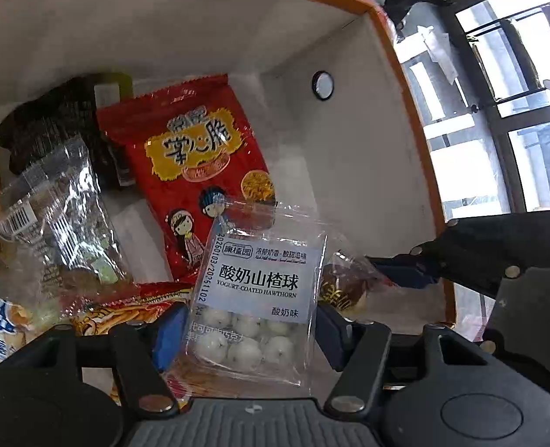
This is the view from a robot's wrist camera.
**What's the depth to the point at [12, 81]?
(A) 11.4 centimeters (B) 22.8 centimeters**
A

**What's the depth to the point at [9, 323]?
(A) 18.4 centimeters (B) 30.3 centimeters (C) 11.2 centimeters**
C

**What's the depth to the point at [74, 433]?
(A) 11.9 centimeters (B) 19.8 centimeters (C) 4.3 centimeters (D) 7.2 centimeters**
C

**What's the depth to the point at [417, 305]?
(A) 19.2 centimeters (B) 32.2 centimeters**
A

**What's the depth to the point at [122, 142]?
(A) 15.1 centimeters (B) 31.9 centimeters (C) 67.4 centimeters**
A

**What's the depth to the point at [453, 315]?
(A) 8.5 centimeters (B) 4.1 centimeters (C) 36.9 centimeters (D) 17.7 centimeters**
D

